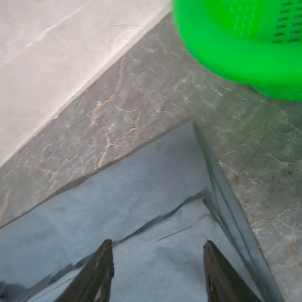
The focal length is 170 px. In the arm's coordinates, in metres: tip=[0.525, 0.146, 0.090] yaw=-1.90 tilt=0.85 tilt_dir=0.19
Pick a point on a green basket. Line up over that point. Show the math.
Green basket: pixel (294, 59)
Going straight down, the gripper lands at: (196, 226)
Error right in the image ≈ 0.069 m
Error up in the image ≈ 0.070 m
Image right, in the arm's axes = (cos(yaw), sin(yaw)) = (cos(-1.90), sin(-1.90)) = (-0.323, -0.946)
Image up, in the arm's axes = (-sin(yaw), cos(yaw)) = (0.946, -0.323)
Move = error right · image right + error up · image up = 0.069 · (-0.323, -0.946) + 0.070 · (0.946, -0.323) = (0.044, -0.088) m
New position = tip + move = (0.525, 0.146) + (0.044, -0.088) = (0.569, 0.058) m
Distance to move = √(0.044² + (-0.088)²) = 0.098 m
Already lined up (within 0.02 m)? 0.098 ≥ 0.02, so no
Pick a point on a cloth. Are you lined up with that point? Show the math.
Cloth: pixel (136, 209)
Going straight down, the gripper lands at: (196, 226)
Error right in the image ≈ -0.069 m
Error up in the image ≈ 0.013 m
Image right, in the arm's axes = (cos(yaw), sin(yaw)) = (cos(-1.90), sin(-1.90)) = (-0.323, -0.946)
Image up, in the arm's axes = (-sin(yaw), cos(yaw)) = (0.946, -0.323)
Move = error right · image right + error up · image up = -0.069 · (-0.323, -0.946) + 0.013 · (0.946, -0.323) = (0.035, 0.061) m
New position = tip + move = (0.525, 0.146) + (0.035, 0.061) = (0.560, 0.207) m
Distance to move = √(0.035² + 0.061²) = 0.070 m
Lined up (within 0.02 m)? 0.070 ≥ 0.02, so no
